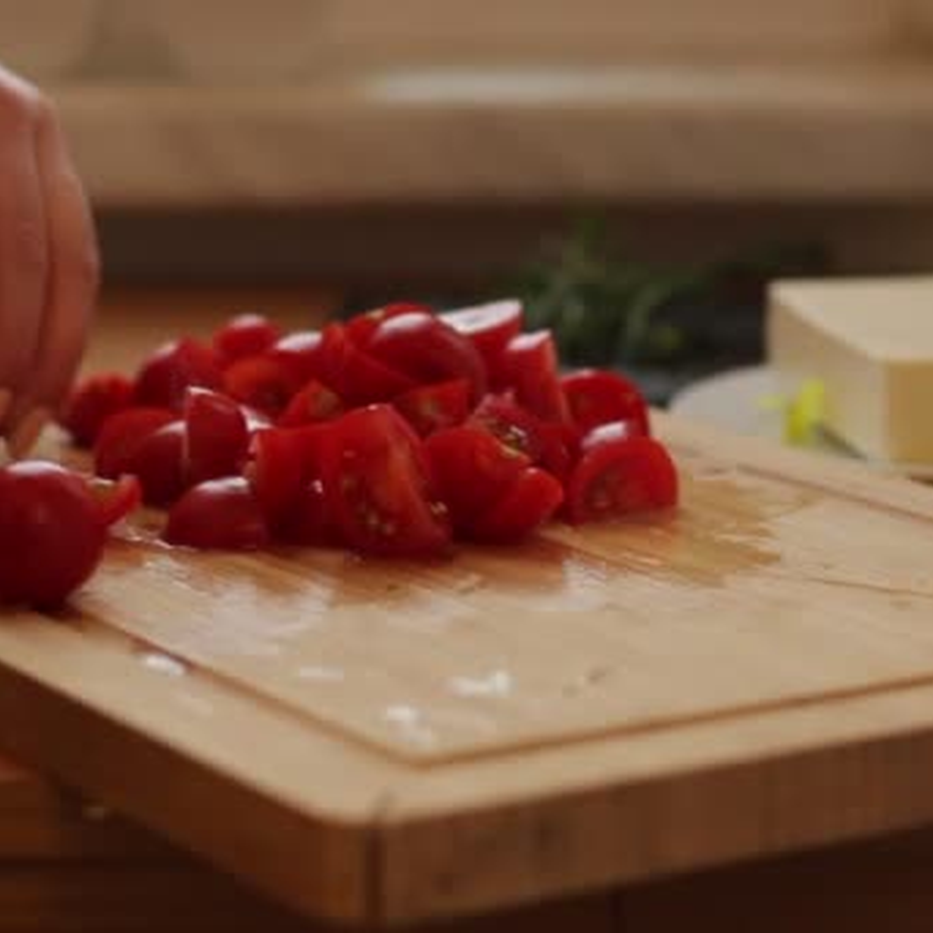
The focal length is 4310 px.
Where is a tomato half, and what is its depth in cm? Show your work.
Position in the image: (380, 486)
Edge pixels: (345, 416), (416, 555)
Apparent size = √((416 - 345)² + (555 - 416)²) = 156 px
Real size ≈ 3.6 cm
Depth = focal length × real size / apparent size = 4310 × 3.6 / 156 = 99.5 cm
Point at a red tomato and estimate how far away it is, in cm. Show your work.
Position in the image: (34, 533)
Edge pixels: (28, 462), (42, 606)
Apparent size = √((42 - 28)² + (606 - 462)²) = 145 px
Real size ≈ 3.1 cm
Depth = focal length × real size / apparent size = 4310 × 3.1 / 145 = 92.1 cm
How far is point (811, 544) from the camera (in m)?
0.995
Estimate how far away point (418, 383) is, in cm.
104.4
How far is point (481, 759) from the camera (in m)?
0.824
